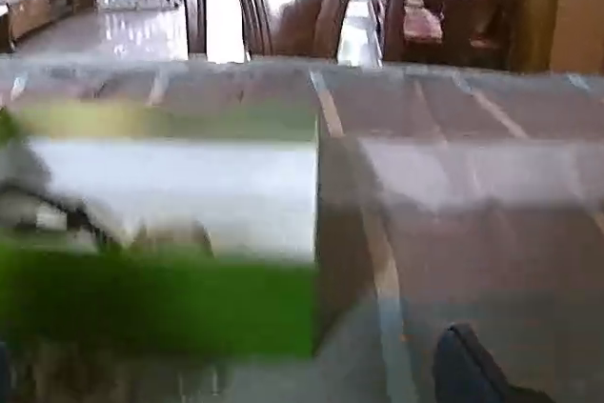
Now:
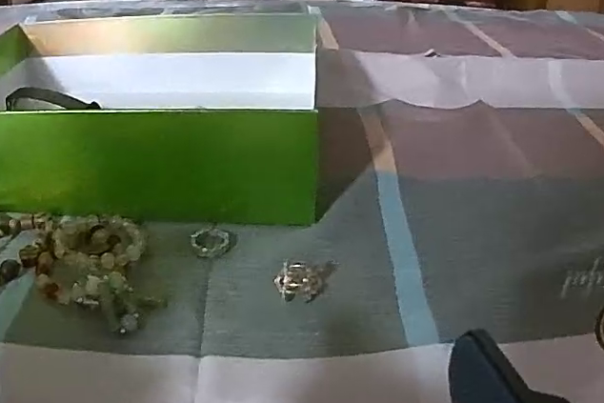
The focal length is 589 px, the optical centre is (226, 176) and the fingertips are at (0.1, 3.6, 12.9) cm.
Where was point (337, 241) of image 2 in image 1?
[334, 384]
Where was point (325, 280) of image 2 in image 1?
out of view
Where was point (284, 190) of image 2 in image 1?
[278, 332]
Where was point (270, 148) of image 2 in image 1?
[263, 286]
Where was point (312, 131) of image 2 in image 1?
[309, 265]
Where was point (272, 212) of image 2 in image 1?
[266, 347]
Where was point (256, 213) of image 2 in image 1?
[249, 348]
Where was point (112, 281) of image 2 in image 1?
out of view
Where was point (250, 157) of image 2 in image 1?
[242, 295]
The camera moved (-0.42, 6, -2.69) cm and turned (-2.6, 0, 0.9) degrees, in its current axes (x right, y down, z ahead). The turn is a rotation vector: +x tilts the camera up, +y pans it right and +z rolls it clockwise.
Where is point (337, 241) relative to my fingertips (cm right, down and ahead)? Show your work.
In image 1: (334, 384)
Lens distortion: too large to triangulate
Estimated depth ≈ 33.0 cm
Right of the camera = (x − centre x) × depth ÷ focal length = (337 − 226) × 33.0 ÷ 589 = 6.2 cm
Down from the camera = (y − centre y) × depth ÷ focal length = (241 − 176) × 33.0 ÷ 589 = 3.6 cm
Offset = (right, down, depth) − fingertips = (6.2, 3.6, 33.0) − (0.1, 3.6, 12.9) = (6.1, 0.0, 20.1) cm
Between the fingers? no
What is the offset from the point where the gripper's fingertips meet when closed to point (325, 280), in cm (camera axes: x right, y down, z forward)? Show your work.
In image 1: out of view, so can't triangulate
Estimated depth ≈ 30.2 cm
Right of the camera = (x − centre x) × depth ÷ focal length = (325 − 226) × 30.2 ÷ 589 = 5.1 cm
Down from the camera = (y − centre y) × depth ÷ focal length = (280 − 176) × 30.2 ÷ 589 = 5.3 cm
Offset = (right, down, depth) − fingertips = (5.1, 5.3, 30.2) − (0.1, 3.6, 12.9) = (5.0, 1.7, 17.3) cm
Between the fingers? no
